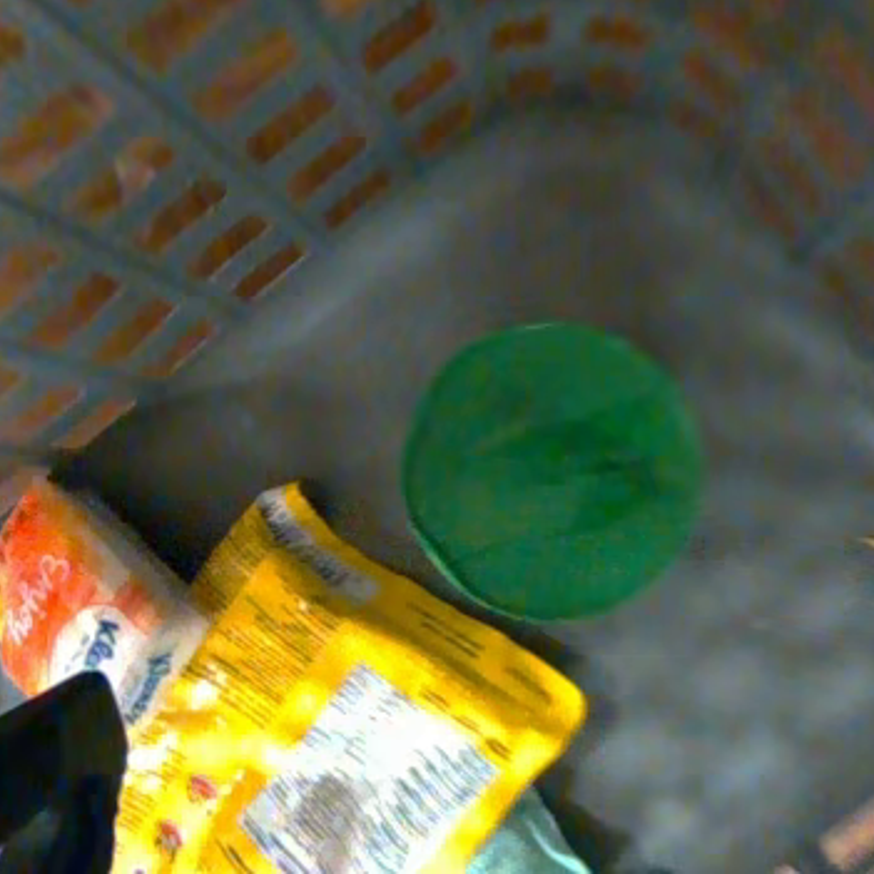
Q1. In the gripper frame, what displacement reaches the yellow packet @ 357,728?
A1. 5.0 cm left, 11.3 cm down, 10.5 cm forward

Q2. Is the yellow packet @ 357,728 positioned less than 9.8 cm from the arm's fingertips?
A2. no

